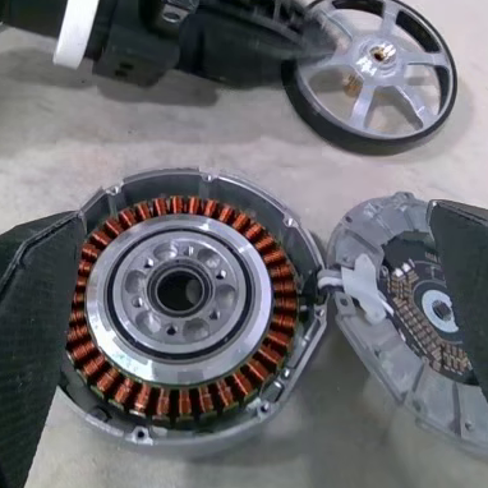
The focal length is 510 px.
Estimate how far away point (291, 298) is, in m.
0.168
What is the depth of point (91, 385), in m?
0.152
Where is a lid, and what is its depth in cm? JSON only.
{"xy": [394, 303], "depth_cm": 16.9}
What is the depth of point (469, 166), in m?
0.241
